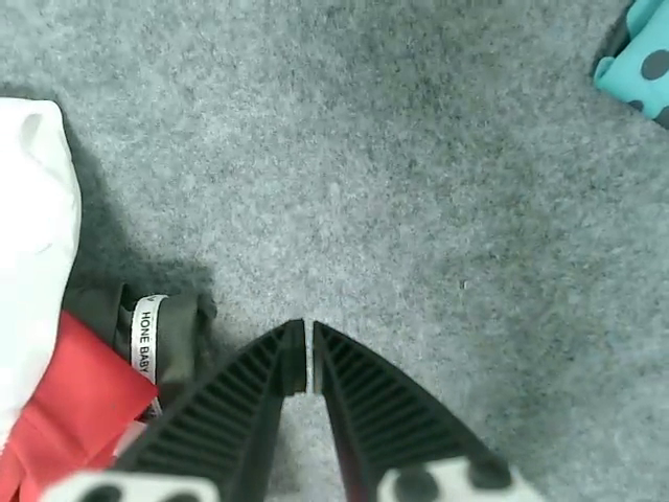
- which is deeper the white label at (144, 336) or the spot at (559, 378)
A) the spot at (559, 378)
B) the white label at (144, 336)
- A
- The spot at (18, 287) is how far from the camera?
A) 3.9 inches
B) 6.7 inches
- B
- What's the range from the camera to the spot at (281, 158)?
A) 4.5 inches
B) 7.7 inches
- B
- What's the range from the camera to the spot at (484, 199)?
A) 13.6 inches
B) 7.9 inches
- B
- Give the 3D distance separating the spot at (484, 199) and the spot at (164, 97).
A) 16.3 inches
B) 3.1 inches
C) 5.4 inches
D) 9.3 inches
- C
- How far is the spot at (432, 20) from where the picture was taken?
A) 2.4 inches
B) 1.4 inches
C) 4.0 inches
D) 6.8 inches
- D
- What distance is the spot at (164, 97) from the camera at?
A) 11.1 inches
B) 7.3 inches
C) 4.8 inches
- B
